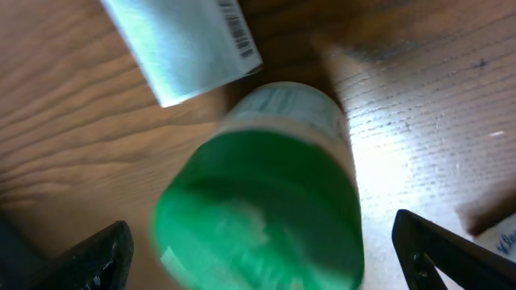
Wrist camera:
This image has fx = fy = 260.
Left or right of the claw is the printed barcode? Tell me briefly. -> left
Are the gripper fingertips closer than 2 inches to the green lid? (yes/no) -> Yes
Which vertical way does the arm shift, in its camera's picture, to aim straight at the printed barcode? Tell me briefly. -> Up, toward the printed barcode.
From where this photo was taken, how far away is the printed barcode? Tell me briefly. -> Maybe 4 inches.
